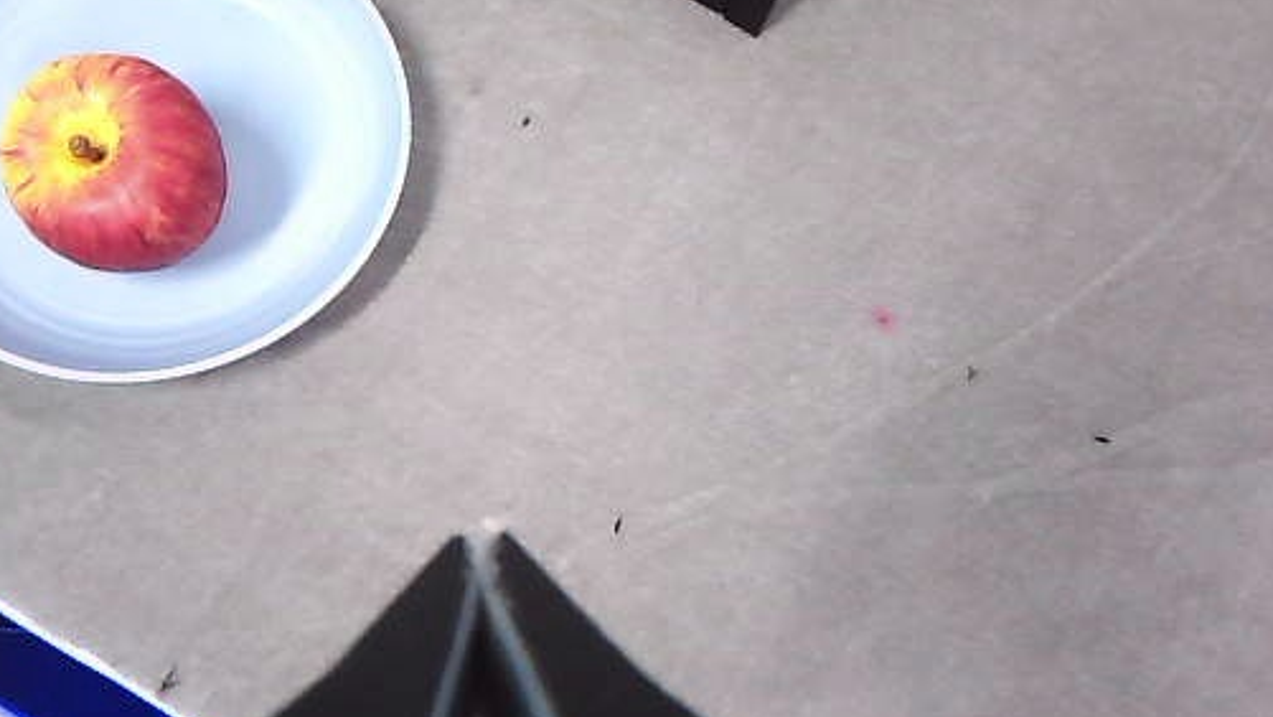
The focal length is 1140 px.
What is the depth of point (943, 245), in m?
0.449
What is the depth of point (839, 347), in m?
0.434
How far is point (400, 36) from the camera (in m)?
0.467
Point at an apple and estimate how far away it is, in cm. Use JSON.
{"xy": [113, 143], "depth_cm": 37.2}
